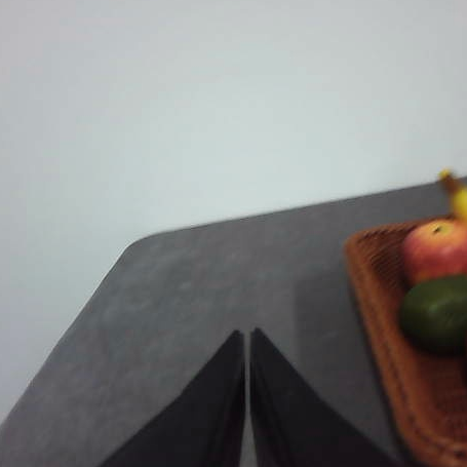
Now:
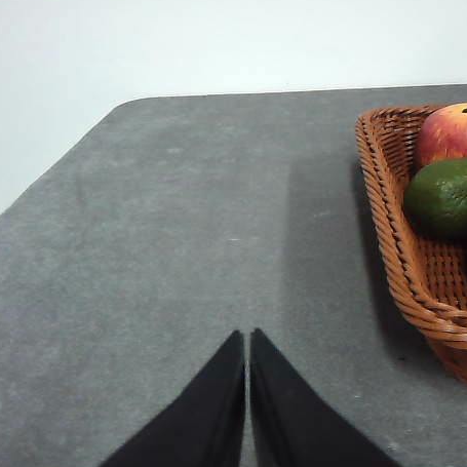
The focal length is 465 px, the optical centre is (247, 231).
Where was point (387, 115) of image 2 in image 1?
[371, 236]
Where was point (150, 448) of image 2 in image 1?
on the gripper
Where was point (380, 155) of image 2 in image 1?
[369, 278]
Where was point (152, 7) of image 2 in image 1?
[151, 158]
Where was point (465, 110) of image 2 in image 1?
[437, 229]
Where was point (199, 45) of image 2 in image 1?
[196, 183]
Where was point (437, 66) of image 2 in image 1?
[411, 169]
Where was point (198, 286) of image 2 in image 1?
hidden
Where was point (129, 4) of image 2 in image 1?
[131, 158]
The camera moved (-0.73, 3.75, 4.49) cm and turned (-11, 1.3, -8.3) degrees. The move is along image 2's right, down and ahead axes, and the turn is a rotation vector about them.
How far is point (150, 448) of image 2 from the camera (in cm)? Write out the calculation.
Same point in image 1: it moves with the camera, so can't triangulate
Depth by eye ≈ 7.3 cm
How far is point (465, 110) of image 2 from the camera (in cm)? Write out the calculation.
Same point in image 1: (437, 229)
Lens distortion: small
Corrected for the turn = (437, 229) rotated by (11, -1.3, 8.3) degrees = (432, 166)
Disparity in y = 166 − 110 = 56 px
Pixels from centre = 166 − 231 = -65 px
Depth = (focal length × move down − pixels from centre × move ahead) / disparity = (465 × 3.75 − (-65) × 4.49) / 56 = (1743.75 − (-291.85)) / 56 = 2035.6 / 56 = 36.4 cm
